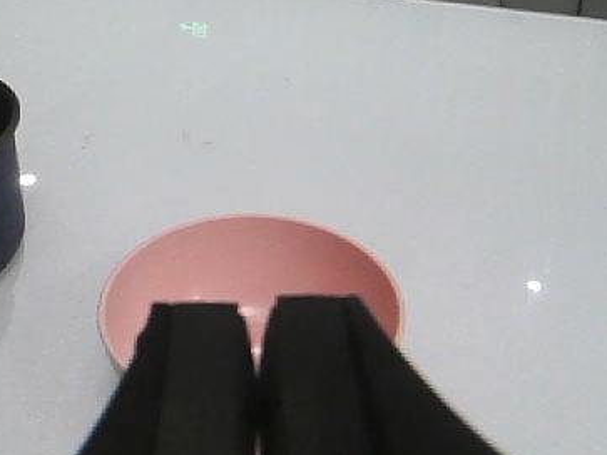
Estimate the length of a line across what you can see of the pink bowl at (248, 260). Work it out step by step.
True span ≈ 13.4 cm
Edge pixels: (102, 296), (389, 278)
Span in the image = √((389 − 102)² + (296 − 278)²) = 288 px
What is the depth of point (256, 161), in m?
0.59
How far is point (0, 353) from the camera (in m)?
0.42
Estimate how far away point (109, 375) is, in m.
0.41
